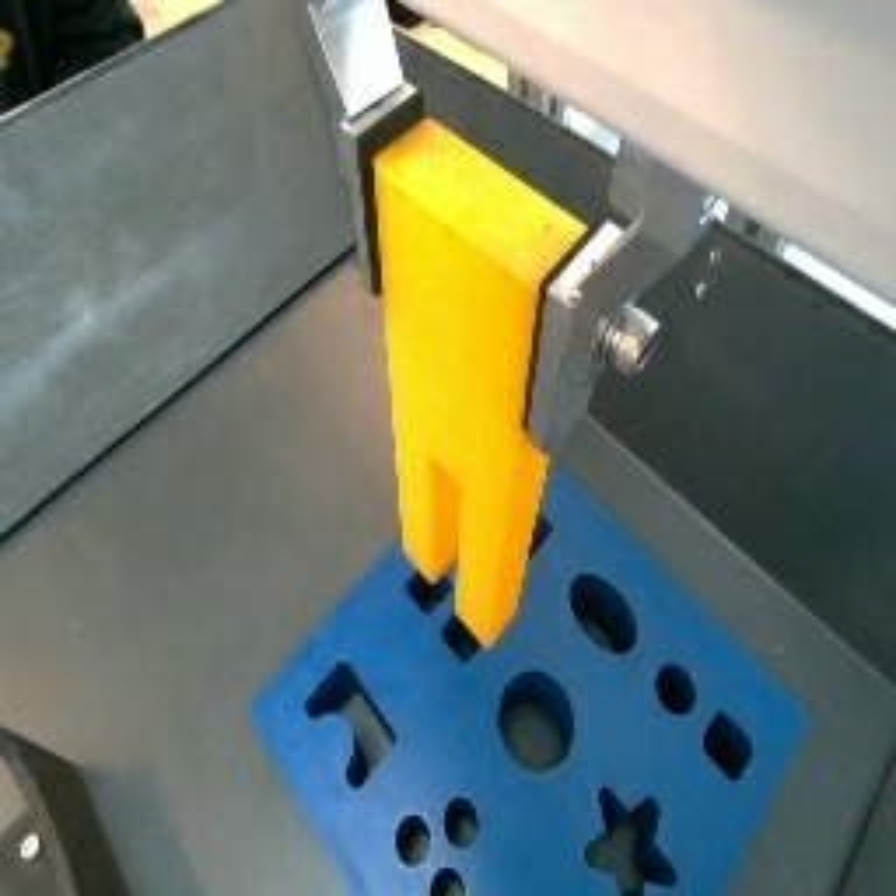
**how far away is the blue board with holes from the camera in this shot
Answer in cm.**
30.0 cm

